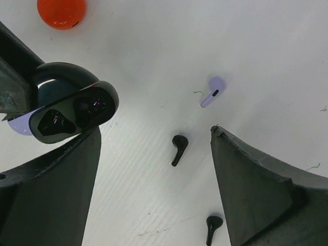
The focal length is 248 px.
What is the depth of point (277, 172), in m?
0.08
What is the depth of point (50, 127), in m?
0.12
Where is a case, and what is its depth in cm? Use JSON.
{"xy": [70, 108], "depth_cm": 11.3}
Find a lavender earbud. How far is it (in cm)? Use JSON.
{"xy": [214, 91], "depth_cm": 24.1}
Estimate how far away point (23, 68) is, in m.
0.11
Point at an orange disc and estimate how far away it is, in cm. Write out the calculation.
Pixel: (61, 4)
Endpoints: (37, 5), (86, 5)
Size in the image = 86 - 37 = 49 px
Real size ≈ 4.9 cm
Distance = focal length · real size / size in the image = 248 · 4.9 / 49 = 24.8 cm
